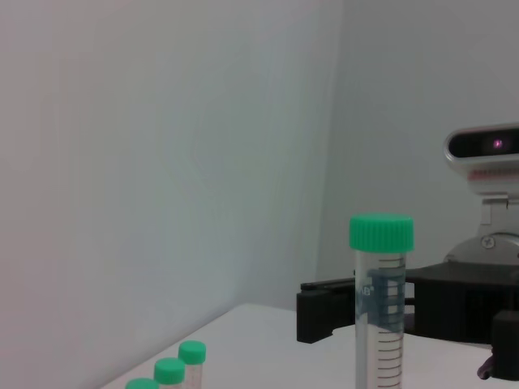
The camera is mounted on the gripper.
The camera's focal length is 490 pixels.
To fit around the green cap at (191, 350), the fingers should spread 2.0 centimetres.
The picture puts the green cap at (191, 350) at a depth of 36.9 centimetres.
